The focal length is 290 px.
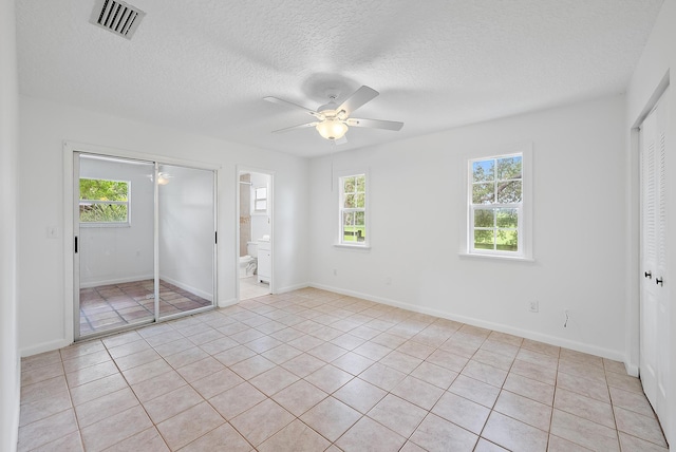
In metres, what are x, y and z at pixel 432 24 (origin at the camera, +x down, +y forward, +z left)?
(-1.26, 1.84, -0.59)

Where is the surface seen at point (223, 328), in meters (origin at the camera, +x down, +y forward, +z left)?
(1.27, 3.62, 1.41)

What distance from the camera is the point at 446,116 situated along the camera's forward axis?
3420mm

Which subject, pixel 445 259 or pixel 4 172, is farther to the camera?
pixel 445 259

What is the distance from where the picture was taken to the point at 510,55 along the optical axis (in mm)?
2170

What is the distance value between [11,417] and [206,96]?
8.86ft

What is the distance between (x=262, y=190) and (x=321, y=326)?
431 centimetres

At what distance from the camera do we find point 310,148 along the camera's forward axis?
4949mm

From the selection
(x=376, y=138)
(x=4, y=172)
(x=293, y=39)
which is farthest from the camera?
(x=376, y=138)

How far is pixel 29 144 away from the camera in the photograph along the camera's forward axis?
2.91m

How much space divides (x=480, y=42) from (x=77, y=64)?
3.05 metres

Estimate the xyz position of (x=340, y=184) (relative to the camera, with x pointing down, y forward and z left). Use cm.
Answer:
(-75, 529, -5)

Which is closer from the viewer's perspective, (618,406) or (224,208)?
(618,406)

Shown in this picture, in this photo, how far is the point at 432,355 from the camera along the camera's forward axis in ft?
9.57

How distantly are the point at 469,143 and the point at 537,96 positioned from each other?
93 cm

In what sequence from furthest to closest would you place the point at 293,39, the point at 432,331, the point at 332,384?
the point at 432,331, the point at 332,384, the point at 293,39

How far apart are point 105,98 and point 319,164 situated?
131 inches

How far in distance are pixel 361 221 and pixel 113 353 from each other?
3651 millimetres

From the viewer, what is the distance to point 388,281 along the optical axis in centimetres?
460

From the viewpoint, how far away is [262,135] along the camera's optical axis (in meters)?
4.22

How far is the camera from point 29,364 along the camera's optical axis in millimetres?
2703

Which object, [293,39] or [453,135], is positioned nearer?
[293,39]

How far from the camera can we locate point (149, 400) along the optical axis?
220cm
